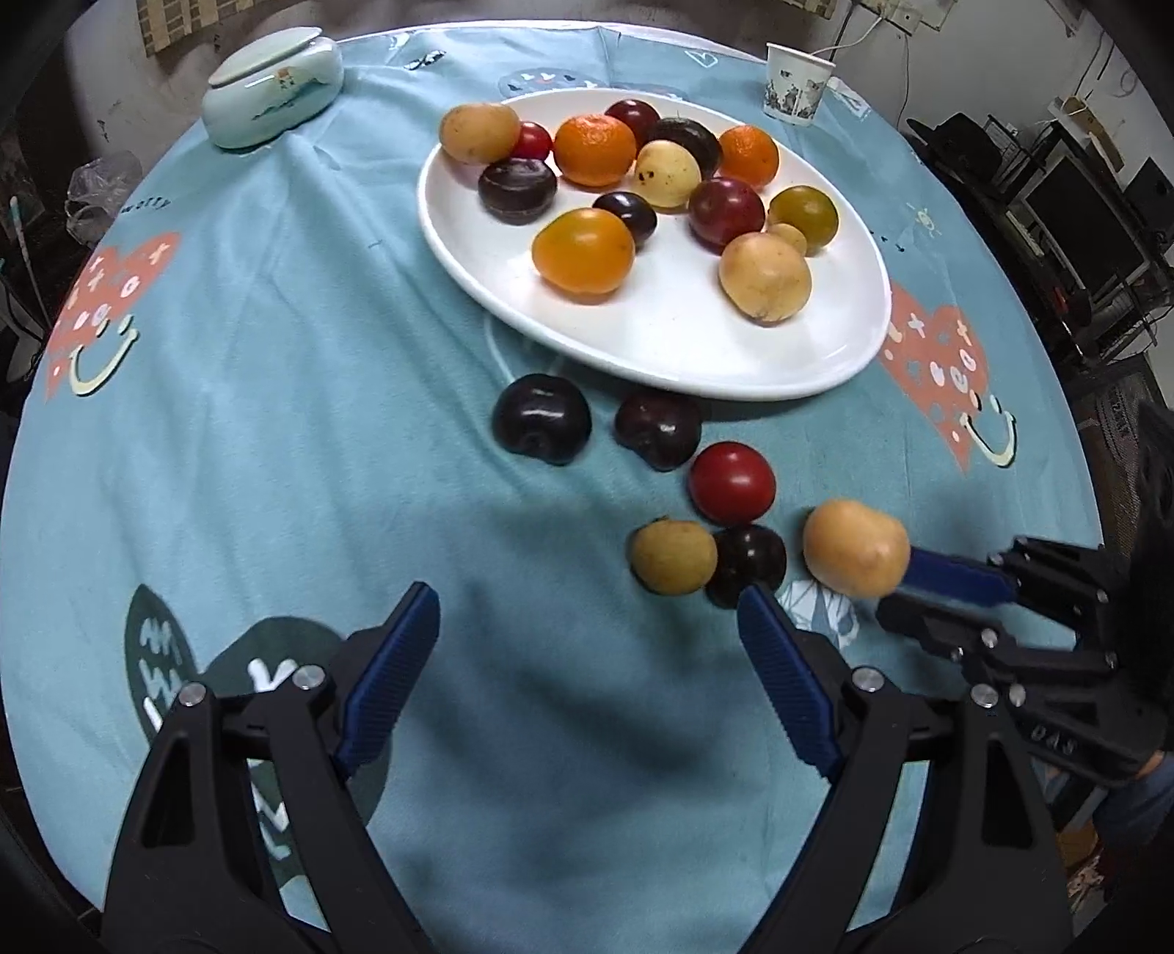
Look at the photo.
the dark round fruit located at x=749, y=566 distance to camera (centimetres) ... 14.5
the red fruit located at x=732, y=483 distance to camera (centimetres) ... 15.2
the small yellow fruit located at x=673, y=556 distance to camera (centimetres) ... 14.4
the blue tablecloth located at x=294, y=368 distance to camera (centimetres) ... 16.5
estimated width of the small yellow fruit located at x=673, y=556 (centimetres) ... 3.1
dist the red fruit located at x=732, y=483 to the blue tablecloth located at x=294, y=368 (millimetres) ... 186
